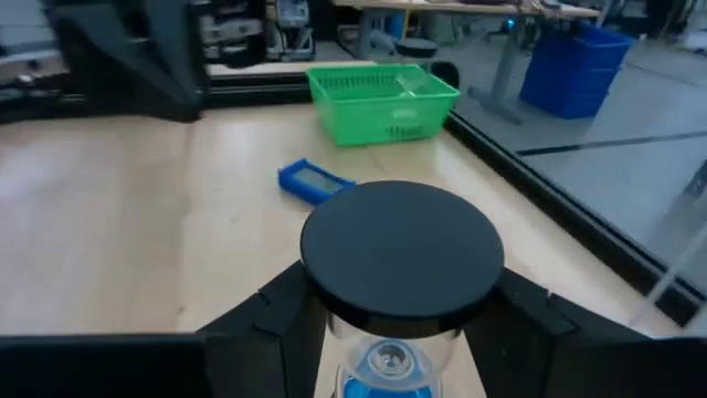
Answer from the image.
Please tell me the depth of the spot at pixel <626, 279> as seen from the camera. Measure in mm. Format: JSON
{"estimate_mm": 258}
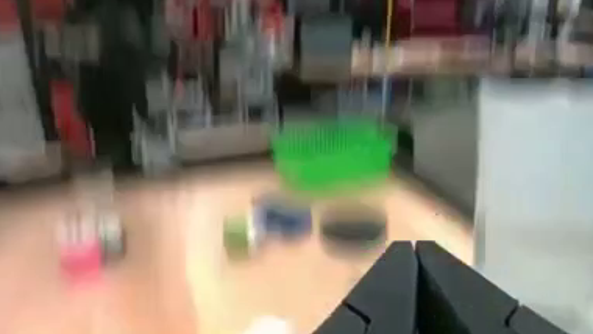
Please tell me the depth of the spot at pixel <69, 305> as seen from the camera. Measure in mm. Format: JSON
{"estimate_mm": 451}
